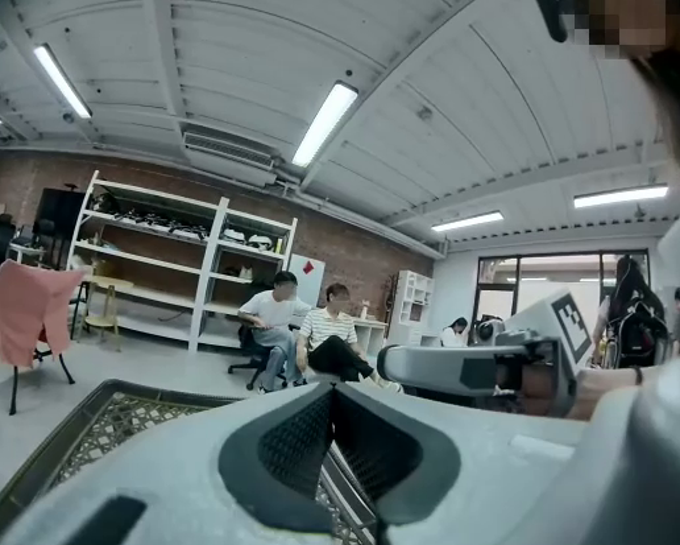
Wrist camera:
**From the viewpoint of this shot, is point (220, 242) under 1 metre away? Write 1 for yes and 0 for no.**
0

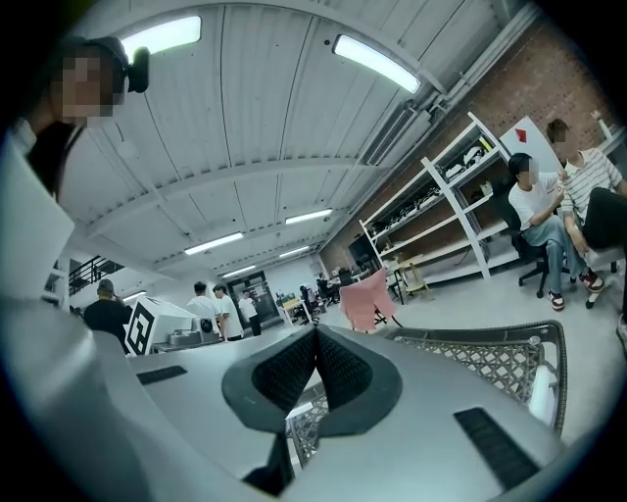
**From the viewpoint of this shot, is point (402, 125) under 0.9 metres away? Write 1 for yes and 0 for no.**
0

